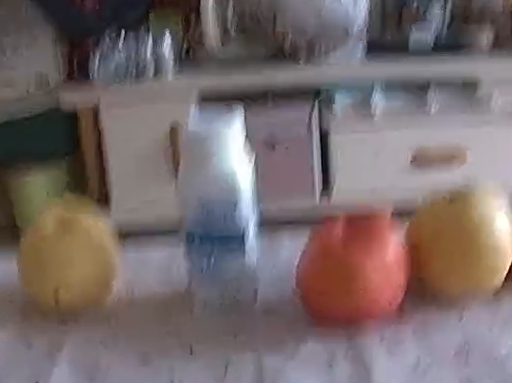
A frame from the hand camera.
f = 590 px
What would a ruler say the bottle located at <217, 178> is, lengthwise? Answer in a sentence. It comes to about 0.135 m.
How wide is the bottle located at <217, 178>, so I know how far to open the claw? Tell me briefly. 0.049 m, roughly.
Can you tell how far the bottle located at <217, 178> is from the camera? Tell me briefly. Estimated at 0.364 m.
